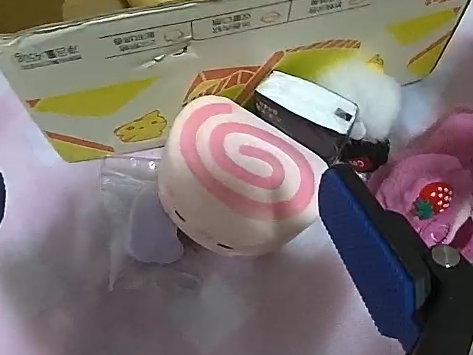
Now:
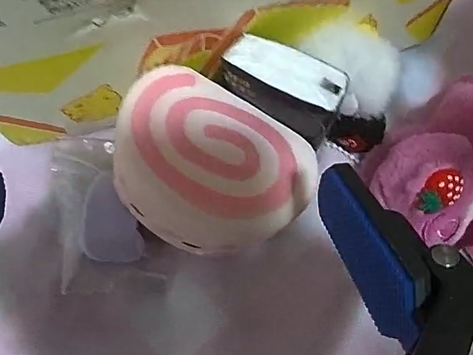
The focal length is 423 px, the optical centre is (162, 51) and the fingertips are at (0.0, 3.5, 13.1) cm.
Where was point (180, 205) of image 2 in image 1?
[217, 213]
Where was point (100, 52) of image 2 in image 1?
[155, 83]
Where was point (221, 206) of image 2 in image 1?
[252, 214]
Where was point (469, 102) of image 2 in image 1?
[460, 129]
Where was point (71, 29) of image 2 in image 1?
[135, 64]
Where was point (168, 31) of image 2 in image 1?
[212, 67]
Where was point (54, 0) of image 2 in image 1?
[126, 40]
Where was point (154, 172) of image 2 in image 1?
[197, 184]
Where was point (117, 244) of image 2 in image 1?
[160, 247]
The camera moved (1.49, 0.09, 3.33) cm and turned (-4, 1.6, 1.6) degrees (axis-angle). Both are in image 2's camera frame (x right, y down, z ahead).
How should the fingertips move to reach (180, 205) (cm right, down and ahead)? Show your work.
In image 1: (217, 213)
Lens distortion: too large to triangulate
Depth by eye ≈ 13.5 cm
Right of the camera ≈ 0.6 cm
Down from the camera ≈ 5.2 cm
From the fingertips = (right, down, depth) - fingertips = (0.6, 5.2, 13.5) - (0.0, 3.5, 13.1) = (0.6, 1.7, 0.4) cm
Between the fingers? maybe
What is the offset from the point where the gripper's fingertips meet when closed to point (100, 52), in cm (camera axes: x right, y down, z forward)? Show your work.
In image 1: (155, 83)
Lens distortion: small
With the camera's turn undone = (155, 83) rotated by (4, -1.6, -1.6) degrees = (144, 54)
Parallax in x = 144 - 100 = 44 px
Pixels from centre = 144 - 162 = -18 px
Depth = (focal length × move right - pixels from centre × move ahead) / parallax = (423 × 1.49 - (-18) × 3.33) / 44 = (630.27 - (-59.94)) / 44 = 690.21 / 44 = 15.7 cm
Right of the camera = (x - centre x) × depth / focal length = (100 - 162) × 15.7 / 423 = -2.3 cm
Down from the camera = (y - centre y) × depth / focal length = (52 - 51) × 15.7 / 423 = 0.0 cm
From the fingertips = (right, down, depth) - fingertips = (-2.3, 0.0, 15.7) - (0.0, 3.5, 13.1) = (-2.3, -3.5, 2.6) cm
Between the fingers? no
